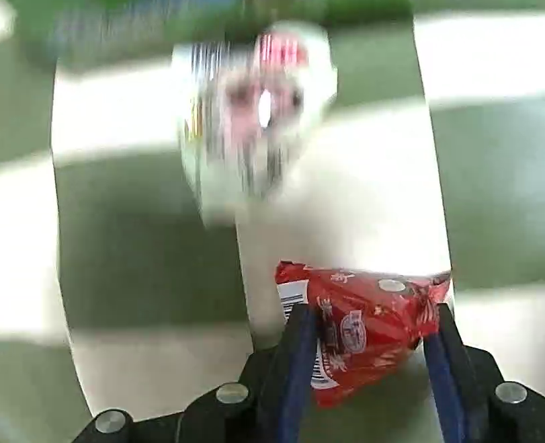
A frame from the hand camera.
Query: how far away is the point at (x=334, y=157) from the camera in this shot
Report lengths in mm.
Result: Roughly 147mm.
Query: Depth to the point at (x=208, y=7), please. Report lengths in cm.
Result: The depth is 12.7cm.
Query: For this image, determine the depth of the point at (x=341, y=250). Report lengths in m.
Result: Close to 0.147m.
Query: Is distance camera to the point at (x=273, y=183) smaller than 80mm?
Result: Nope.
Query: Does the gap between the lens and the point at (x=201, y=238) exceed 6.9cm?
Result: Yep.
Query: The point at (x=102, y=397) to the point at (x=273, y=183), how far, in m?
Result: Approximately 0.120m.
